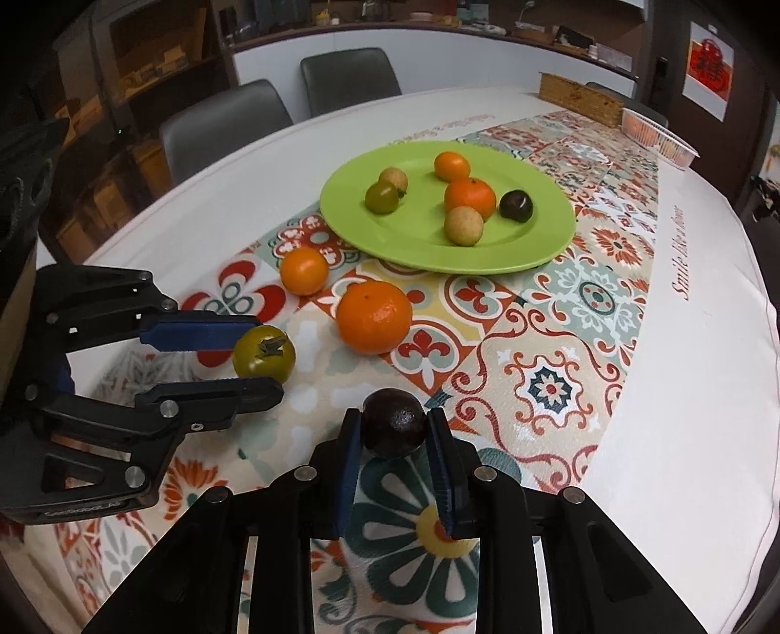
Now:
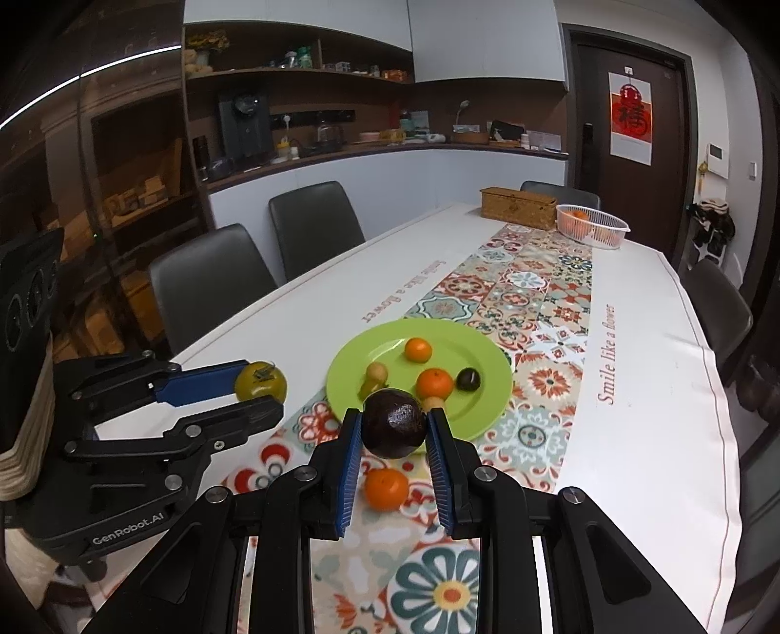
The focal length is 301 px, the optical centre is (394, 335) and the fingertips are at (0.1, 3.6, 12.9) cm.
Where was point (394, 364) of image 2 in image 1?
[419, 180]
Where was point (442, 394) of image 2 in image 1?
[480, 208]
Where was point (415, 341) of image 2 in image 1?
[450, 155]
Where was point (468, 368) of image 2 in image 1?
[518, 191]
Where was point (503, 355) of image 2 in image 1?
[562, 194]
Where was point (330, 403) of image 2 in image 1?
[324, 215]
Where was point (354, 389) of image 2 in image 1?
[357, 196]
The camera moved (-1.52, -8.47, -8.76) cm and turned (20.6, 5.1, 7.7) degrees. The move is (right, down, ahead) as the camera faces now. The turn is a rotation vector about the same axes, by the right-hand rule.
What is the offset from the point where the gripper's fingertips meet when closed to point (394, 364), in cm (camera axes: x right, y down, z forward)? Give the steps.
Match in image 1: (419, 180)
Lens distortion: too large to triangulate
Depth by eye ≈ 38.8 cm
Right of the camera = (x − centre x) × depth / focal length = (394 − 394) × 38.8 / 301 = 0.0 cm
Down from the camera = (y − centre y) × depth / focal length = (364 − 335) × 38.8 / 301 = 3.7 cm
From the fingertips = (right, down, depth) − fingertips = (0.0, 3.7, 38.8) − (0.1, 3.6, 12.9) = (-0.1, 0.1, 25.9) cm
Between the fingers? no
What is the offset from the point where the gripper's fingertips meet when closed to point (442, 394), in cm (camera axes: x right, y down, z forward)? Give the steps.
Match in image 1: (480, 208)
Lens distortion: too large to triangulate
Depth by eye ≈ 31.7 cm
Right of the camera = (x − centre x) × depth / focal length = (442 − 394) × 31.7 / 301 = 5.1 cm
Down from the camera = (y − centre y) × depth / focal length = (394 − 335) × 31.7 / 301 = 6.2 cm
From the fingertips = (right, down, depth) − fingertips = (5.1, 6.2, 31.7) − (0.1, 3.6, 12.9) = (5.0, 2.6, 18.8) cm
Between the fingers? no
